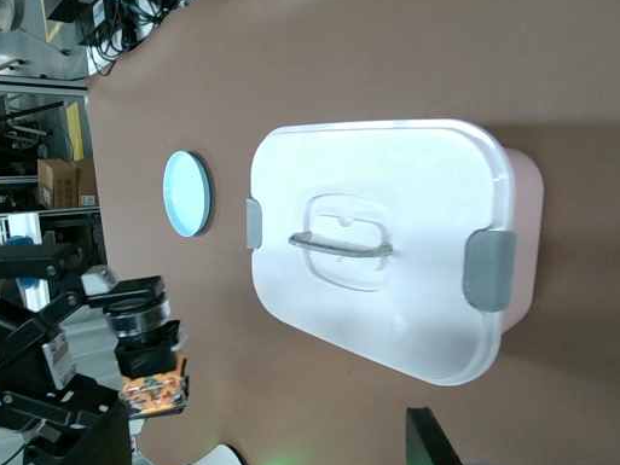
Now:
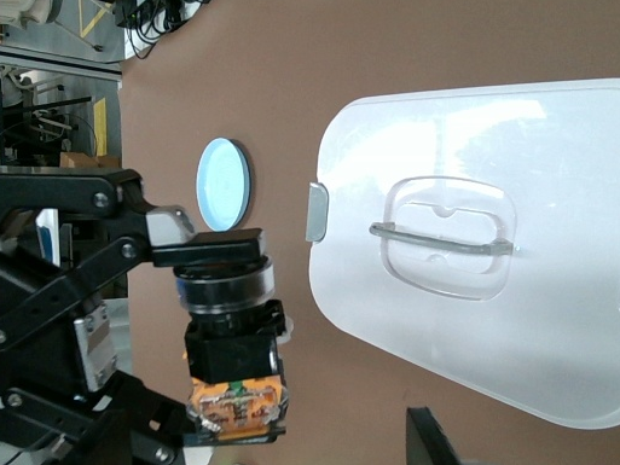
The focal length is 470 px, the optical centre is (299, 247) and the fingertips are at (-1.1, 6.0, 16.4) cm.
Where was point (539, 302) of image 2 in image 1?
[411, 291]
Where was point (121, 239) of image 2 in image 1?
[66, 293]
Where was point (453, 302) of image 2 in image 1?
[357, 294]
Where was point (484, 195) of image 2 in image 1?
[371, 207]
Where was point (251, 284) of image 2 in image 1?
[155, 313]
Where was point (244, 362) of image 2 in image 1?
[152, 363]
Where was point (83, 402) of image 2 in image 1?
[53, 397]
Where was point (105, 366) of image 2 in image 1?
[67, 372]
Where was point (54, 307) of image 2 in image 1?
[28, 338]
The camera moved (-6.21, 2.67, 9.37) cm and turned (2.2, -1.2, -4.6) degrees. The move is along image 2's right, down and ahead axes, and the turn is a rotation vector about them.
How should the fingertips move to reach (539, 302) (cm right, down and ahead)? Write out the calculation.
Same point in image 1: (411, 291)
Lens distortion: small
Corrected for the turn = (411, 291) rotated by (-2.2, 1.2, 4.6) degrees = (417, 319)
Parallax in x = 417 − 539 = -122 px
Pixels from centre = 417 − 299 = 118 px
Depth = (focal length × move right − pixels from centre × move ahead) / parallax = (470 × (-6.21) − 118 × 9.37) / (-122) = (-2918.7 − 1105.66) / (-122) = -4024.36 / (-122) = 33.0 cm
Right of the camera ≈ 17.1 cm
Down from the camera ≈ 3.9 cm
Offset = (right, down, depth) − fingertips = (17.1, 3.9, 33.0) − (-1.1, 6.0, 16.4) = (18.2, -2.1, 16.6) cm
Is that point where the fingertips would close? no
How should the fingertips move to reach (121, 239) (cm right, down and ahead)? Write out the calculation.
Same point in image 1: (66, 293)
Lens distortion: small
Corrected for the turn = (66, 293) rotated by (-2.2, 1.2, 4.6) degrees = (74, 292)
Parallax in y = 292 − 239 = 53 px
Pixels from centre = 292 − 247 = 45 px
Depth = (focal length × move down − pixels from centre × move ahead) / parallax = (470 × 2.67 − 45 × 9.37) / 53 = (1254.9 − 421.65) / 53 = 833.25 / 53 = 15.7 cm
Right of the camera = (x − centre x) × depth / focal length = (121 − 299) × 15.7 / 470 = -5.9 cm
Down from the camera = (y − centre y) × depth / focal length = (239 − 247) × 15.7 / 470 = -0.3 cm
Offset = (right, down, depth) − fingertips = (-5.9, -0.3, 15.7) − (-1.1, 6.0, 16.4) = (-4.8, -6.3, -0.7) cm
Is that point where the fingertips would close? no
